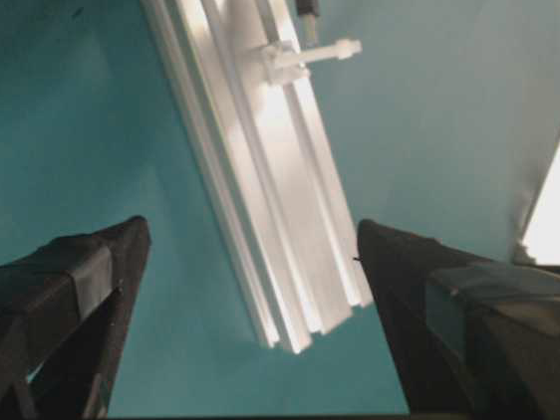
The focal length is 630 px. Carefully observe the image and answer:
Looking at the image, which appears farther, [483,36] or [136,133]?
[483,36]

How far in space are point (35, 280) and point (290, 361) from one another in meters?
0.243

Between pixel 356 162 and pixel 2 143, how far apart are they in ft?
0.639

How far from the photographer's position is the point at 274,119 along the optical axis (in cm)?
29.9

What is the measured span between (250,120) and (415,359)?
178 millimetres

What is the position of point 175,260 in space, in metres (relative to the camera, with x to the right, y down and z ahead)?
(-0.048, 0.023, 0.293)

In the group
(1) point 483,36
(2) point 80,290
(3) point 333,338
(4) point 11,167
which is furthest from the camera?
(1) point 483,36

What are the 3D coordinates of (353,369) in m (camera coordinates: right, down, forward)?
(0.041, 0.090, 0.359)

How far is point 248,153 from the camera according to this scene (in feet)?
0.950

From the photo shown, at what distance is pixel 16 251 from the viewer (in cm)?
24.8

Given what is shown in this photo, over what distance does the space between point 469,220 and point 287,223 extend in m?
0.179

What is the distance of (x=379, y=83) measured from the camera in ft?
1.250

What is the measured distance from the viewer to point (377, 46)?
38.1cm

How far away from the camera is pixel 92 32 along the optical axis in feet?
0.888

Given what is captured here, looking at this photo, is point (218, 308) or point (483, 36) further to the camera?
point (483, 36)

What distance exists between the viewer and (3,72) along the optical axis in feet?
0.810

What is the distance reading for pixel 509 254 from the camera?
0.458 metres

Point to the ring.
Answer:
(298, 55)
